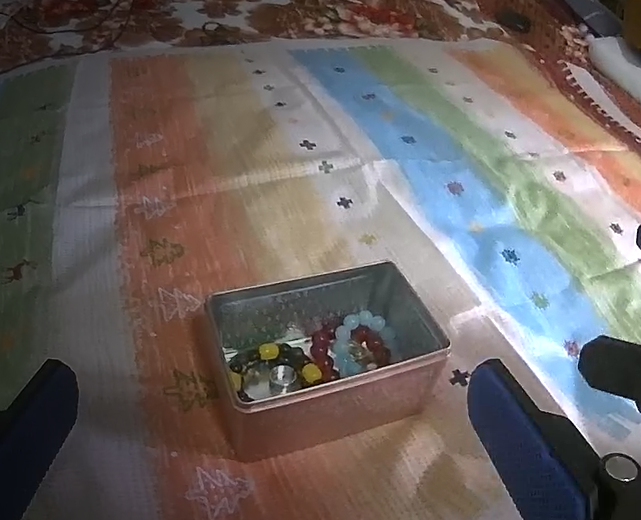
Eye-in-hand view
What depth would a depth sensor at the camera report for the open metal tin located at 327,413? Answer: 11.1 inches
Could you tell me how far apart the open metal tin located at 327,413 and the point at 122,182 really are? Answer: 13.7 inches
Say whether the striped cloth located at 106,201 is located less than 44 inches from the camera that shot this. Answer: yes
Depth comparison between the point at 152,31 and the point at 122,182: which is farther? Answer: the point at 152,31
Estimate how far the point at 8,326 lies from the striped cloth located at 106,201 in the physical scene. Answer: 7.0 inches
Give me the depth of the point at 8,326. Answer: 13.0 inches
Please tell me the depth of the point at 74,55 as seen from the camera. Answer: 28.7 inches
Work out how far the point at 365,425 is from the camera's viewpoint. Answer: 12.3 inches
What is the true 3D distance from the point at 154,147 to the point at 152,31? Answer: 16.8 inches
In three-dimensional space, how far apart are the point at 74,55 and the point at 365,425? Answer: 31.0 inches
